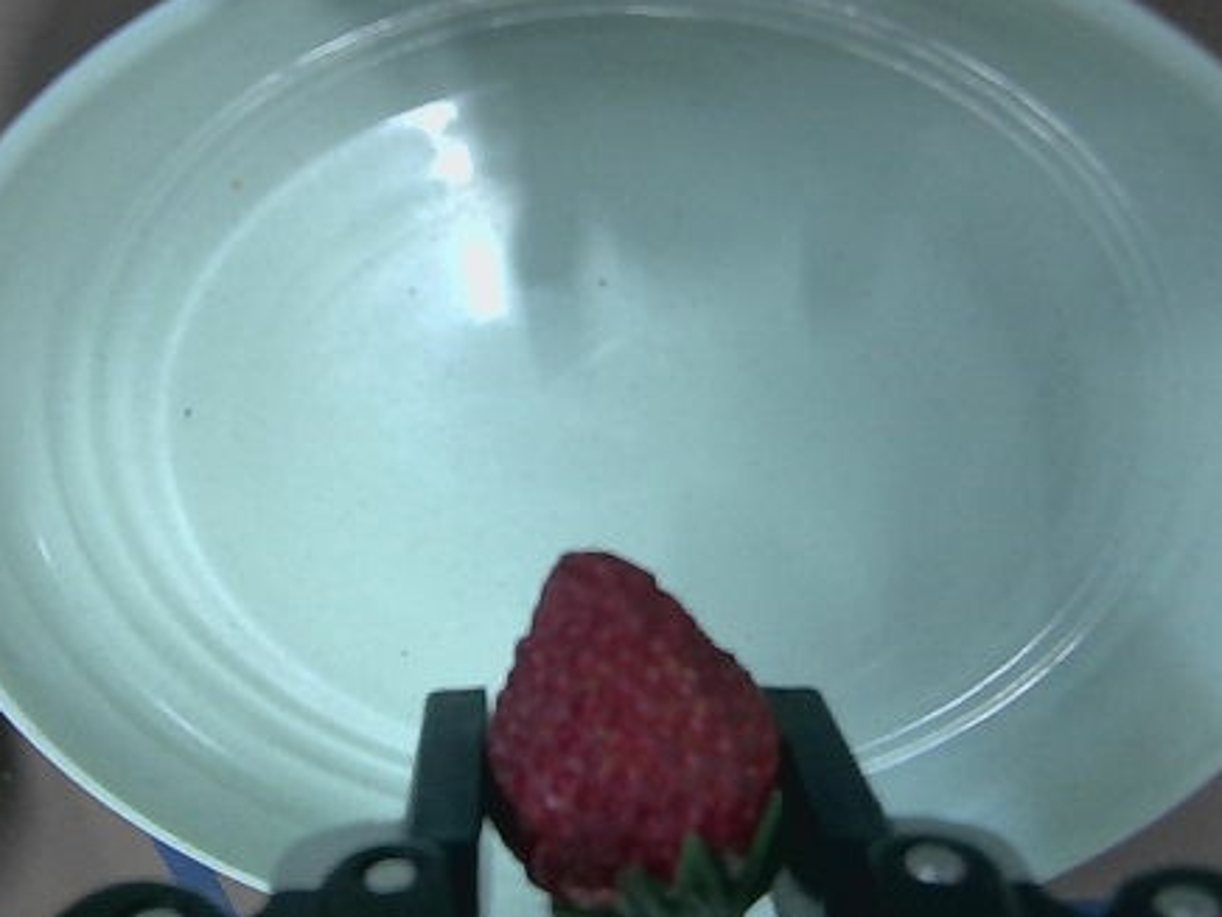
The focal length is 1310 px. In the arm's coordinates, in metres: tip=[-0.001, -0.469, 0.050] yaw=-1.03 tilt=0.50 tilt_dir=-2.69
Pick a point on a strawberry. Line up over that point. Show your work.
Strawberry: pixel (634, 750)
Going straight down, the gripper lands at: (631, 492)
Error right in the image ≈ 0.000 m
Error up in the image ≈ 0.026 m (measured in the arm's xy plane; from this camera angle, the point appears below the landing spot)
Image right, in the arm's axes = (cos(yaw), sin(yaw)) = (cos(-1.03), sin(-1.03)) = (0.515, -0.857)
Image up, in the arm's axes = (-sin(yaw), cos(yaw)) = (0.857, 0.515)
Move = error right * image right + error up * image up = 0.000 * (0.515, -0.857) + 0.026 * (0.857, 0.515) = (0.022, 0.013) m
Goal = tip + move = (-0.001, -0.469) + (0.022, 0.013) = (0.021, -0.456) m
Length of the move = sqrt(0.022^2 + 0.013^2) = 0.026 m
Lined up to begin with (within 0.02 m)? 0.026 >= 0.02, so no
